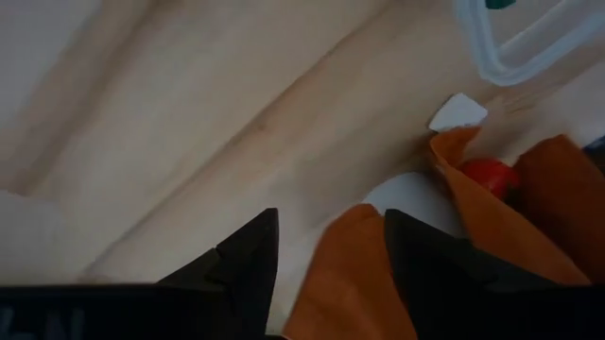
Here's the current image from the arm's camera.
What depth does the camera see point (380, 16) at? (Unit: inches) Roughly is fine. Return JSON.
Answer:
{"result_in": 7}
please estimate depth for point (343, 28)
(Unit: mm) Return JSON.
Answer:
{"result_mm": 170}
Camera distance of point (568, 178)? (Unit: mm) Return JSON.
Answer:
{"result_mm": 244}
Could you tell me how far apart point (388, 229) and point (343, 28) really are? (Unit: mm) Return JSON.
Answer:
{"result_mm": 121}
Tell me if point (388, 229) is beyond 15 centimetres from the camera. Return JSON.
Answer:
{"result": false}
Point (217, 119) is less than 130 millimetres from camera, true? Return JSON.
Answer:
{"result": false}
